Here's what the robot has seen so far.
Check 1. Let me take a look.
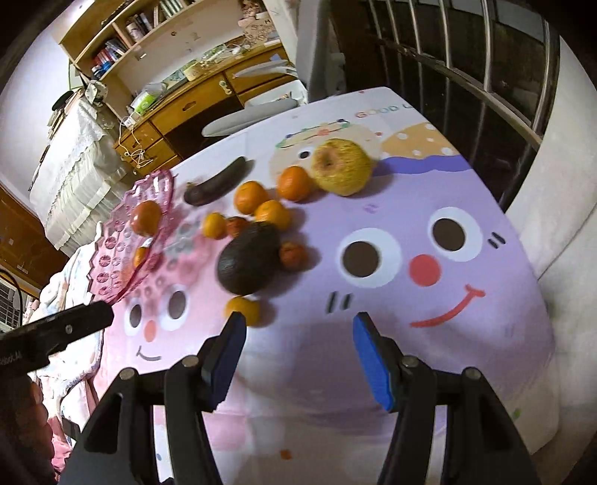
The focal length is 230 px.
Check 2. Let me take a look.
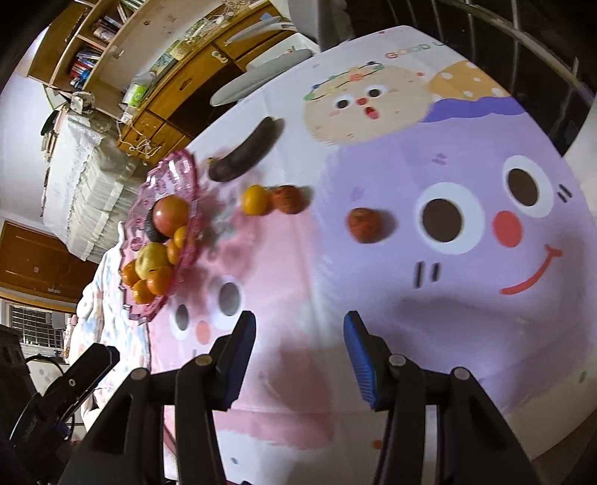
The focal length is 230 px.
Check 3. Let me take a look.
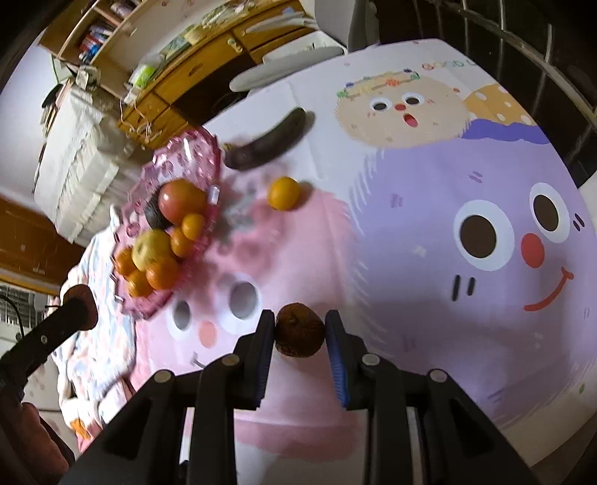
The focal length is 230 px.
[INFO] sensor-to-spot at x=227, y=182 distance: 11.9 in.
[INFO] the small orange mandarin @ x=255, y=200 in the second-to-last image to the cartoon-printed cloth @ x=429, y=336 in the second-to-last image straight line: 8.7 in.
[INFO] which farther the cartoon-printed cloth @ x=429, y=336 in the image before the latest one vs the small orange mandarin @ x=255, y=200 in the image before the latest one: The small orange mandarin.
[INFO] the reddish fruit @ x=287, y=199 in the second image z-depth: 8.9 in.
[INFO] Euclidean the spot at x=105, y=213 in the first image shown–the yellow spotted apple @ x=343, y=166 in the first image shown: 71.9 in.
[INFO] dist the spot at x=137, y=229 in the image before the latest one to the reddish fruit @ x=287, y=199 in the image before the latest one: 13.5 in.
